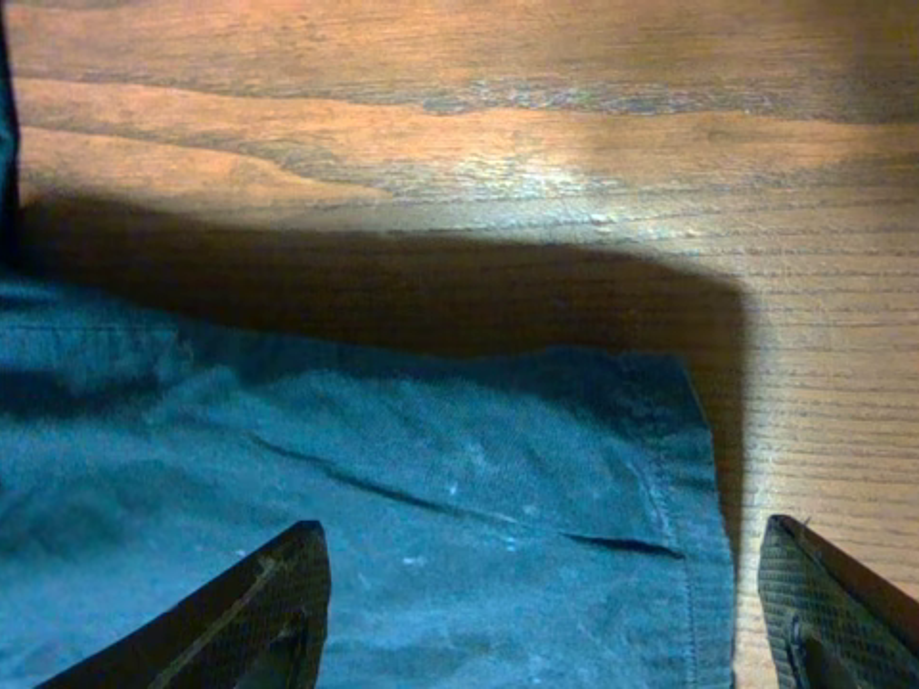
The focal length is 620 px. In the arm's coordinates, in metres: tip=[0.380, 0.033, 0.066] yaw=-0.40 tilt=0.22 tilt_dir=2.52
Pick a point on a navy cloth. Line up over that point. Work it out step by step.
Navy cloth: at (493, 552)
Going straight down, the gripper lands at: (599, 380)
Error right in the picture ≈ -0.030 m
Error up in the picture ≈ -0.059 m
Picture right, in the arm's axes = (cos(yaw), sin(yaw)) = (cos(-0.40), sin(-0.40)) = (0.921, -0.389)
Picture up, in the arm's axes = (-sin(yaw), cos(yaw)) = (0.389, 0.921)
Move = error right × picture right + error up × picture up = -0.030 × (0.921, -0.389) + (-0.059) × (0.389, 0.921) = (-0.051, -0.043) m
Target = tip + move = (0.380, 0.033) + (-0.051, -0.043) = (0.329, -0.010) m
Length of the move = √((-0.051)² + (-0.043)²) = 0.067 m
Lined up already (within 0.02 m)? 0.067 ≥ 0.02, so no
